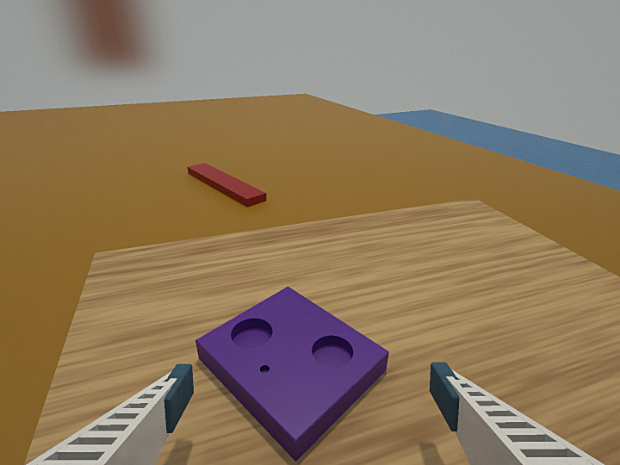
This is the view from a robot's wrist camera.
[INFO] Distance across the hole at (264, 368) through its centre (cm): 0.5
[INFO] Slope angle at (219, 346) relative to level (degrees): 0
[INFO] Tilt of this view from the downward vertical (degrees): 61
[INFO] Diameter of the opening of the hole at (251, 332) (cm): 2.3
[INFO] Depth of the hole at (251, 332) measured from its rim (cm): 0.8
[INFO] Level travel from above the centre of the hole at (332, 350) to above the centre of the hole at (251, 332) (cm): 4.6
